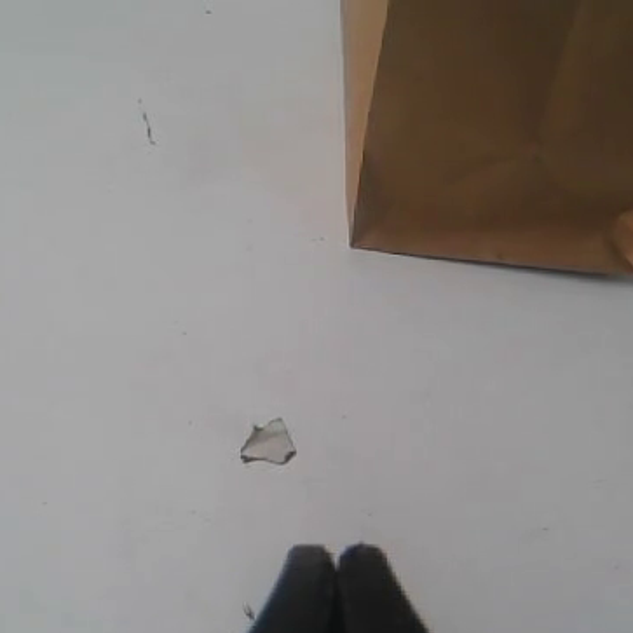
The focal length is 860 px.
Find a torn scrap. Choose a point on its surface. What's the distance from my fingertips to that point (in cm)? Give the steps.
Where the fingertips would meet: at (335, 608), depth ≈ 12.0 cm
Torn scrap: at (269, 443), depth ≈ 33.3 cm
Forward = object depth − fingertip depth = 33.3 − 12.0 = 21.3 cm
Right of the fingertips ≈ -2.3 cm
Down from the fingertips ≈ -0.7 cm
Total distance = √(forward² + right² + down²) = √(21.3² + (-2.3)² + (-0.7)²) = 21.4 cm
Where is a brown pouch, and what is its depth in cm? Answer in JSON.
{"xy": [525, 131], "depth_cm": 36.5}
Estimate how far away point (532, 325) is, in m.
0.402
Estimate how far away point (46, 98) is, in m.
0.466
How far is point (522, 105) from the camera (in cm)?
35.3
